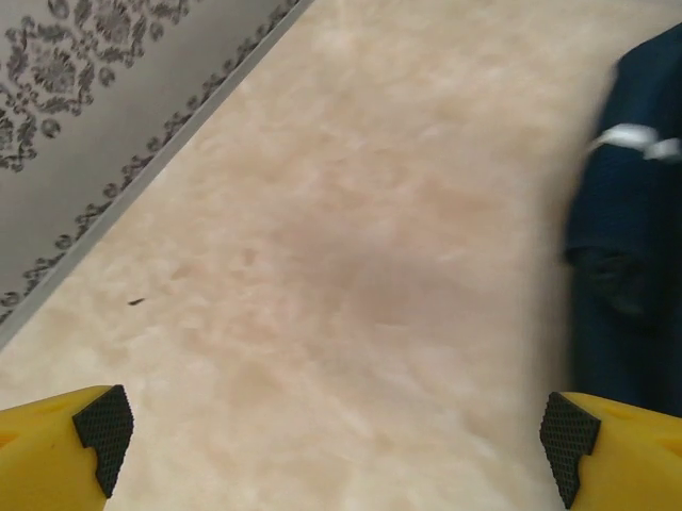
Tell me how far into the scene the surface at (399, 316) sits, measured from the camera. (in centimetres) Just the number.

26.2

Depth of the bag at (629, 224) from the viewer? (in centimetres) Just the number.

22.5

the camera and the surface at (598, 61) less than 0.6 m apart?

yes

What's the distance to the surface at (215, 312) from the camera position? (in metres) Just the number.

0.276

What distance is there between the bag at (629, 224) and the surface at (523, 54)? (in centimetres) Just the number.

20.0

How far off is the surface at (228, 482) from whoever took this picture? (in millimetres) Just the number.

229

